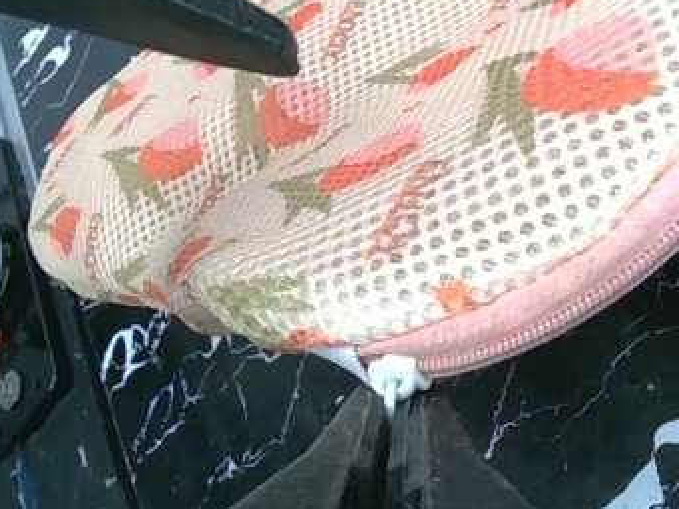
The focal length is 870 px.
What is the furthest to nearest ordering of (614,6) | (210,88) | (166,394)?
1. (166,394)
2. (210,88)
3. (614,6)

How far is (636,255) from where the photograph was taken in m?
0.117

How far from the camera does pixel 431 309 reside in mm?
127

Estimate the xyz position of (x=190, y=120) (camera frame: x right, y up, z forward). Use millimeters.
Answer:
(-41, 38, 254)

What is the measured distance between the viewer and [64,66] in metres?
0.521

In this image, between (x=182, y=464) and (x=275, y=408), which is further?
(x=182, y=464)

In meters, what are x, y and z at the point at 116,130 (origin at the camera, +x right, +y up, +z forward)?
(-0.066, 0.037, 0.271)

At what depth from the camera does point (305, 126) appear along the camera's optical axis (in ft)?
0.746

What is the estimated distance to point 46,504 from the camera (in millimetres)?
421

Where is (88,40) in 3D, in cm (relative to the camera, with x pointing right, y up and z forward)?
(-13.8, 11.9, 50.9)

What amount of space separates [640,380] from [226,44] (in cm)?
14.5

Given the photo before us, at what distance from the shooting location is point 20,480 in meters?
0.437

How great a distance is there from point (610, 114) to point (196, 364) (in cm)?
26.7

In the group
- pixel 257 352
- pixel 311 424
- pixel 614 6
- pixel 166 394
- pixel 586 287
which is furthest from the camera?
pixel 166 394

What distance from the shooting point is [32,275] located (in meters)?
0.470

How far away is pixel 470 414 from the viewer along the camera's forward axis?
261 mm

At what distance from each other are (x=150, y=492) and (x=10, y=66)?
330 millimetres

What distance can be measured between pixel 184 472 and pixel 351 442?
258 mm

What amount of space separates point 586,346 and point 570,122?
0.414 feet

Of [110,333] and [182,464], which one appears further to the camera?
[110,333]

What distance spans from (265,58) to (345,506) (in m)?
0.085

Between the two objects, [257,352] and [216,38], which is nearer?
[216,38]

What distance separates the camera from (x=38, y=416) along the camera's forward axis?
0.439 m
